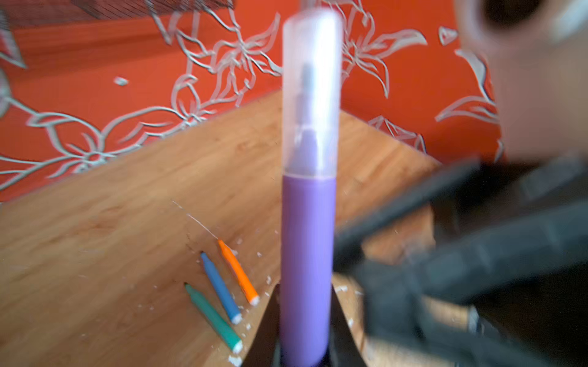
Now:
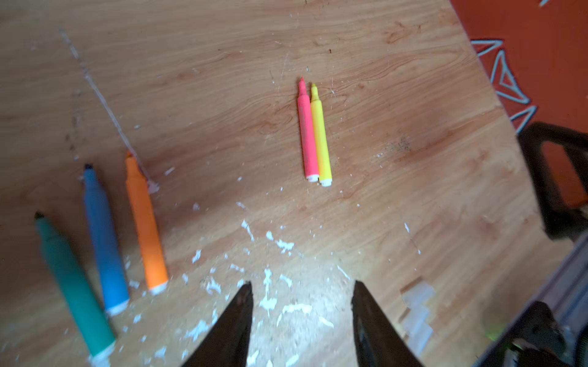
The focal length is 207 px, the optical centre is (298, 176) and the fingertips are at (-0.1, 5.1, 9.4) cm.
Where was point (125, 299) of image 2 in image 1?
[239, 313]
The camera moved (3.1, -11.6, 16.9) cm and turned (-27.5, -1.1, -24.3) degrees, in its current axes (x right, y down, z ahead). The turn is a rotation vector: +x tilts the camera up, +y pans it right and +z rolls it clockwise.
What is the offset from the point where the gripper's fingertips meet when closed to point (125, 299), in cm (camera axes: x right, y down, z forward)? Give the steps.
Same point in image 1: (239, 313)
Lens distortion: small
With the camera's turn undone = (239, 313) rotated by (27.5, 1.1, 24.3) degrees = (226, 171)
Shift in y = 171 - 299 = -128 px
Pixels from centre = 171 - 176 = -5 px
Depth = (focal length * move down - pixels from centre * move ahead) / shift = (207 * (-11.6) - (-5) * 16.9) / (-128) = (-2401.2 - (-84.5)) / (-128) = -2316.7 / (-128) = 18.1 cm
Right of the camera ~ -15.3 cm
Down from the camera ~ 10.1 cm
From the fingertips = (right, down, depth) - fingertips = (-15.3, 10.1, 18.1) - (-0.1, 5.1, 9.4) = (-15.2, 5.0, 8.7) cm
If I closed now, would that point be between the fingertips? no
